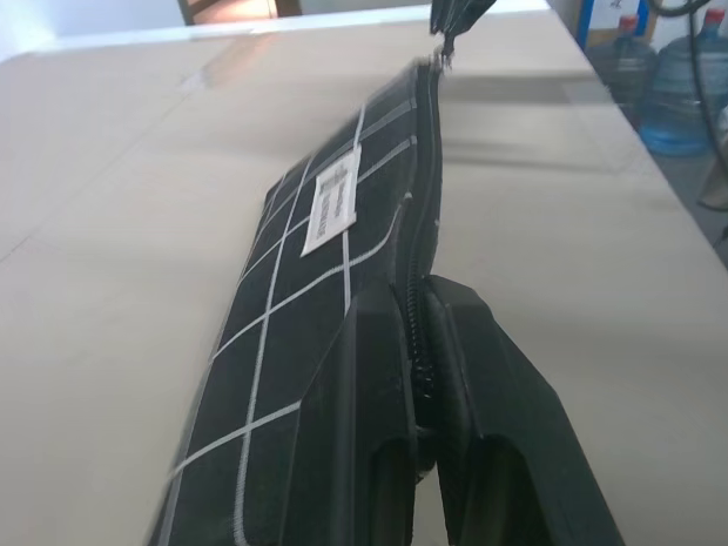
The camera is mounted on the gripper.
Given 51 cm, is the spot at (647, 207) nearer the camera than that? Yep
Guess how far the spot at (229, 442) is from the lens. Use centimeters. 13.5 cm
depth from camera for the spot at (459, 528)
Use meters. 0.064 m
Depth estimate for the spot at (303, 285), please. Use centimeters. 16.0 cm
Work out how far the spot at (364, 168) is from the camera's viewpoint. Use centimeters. 16.3 cm
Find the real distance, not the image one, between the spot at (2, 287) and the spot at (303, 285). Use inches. 8.7 in
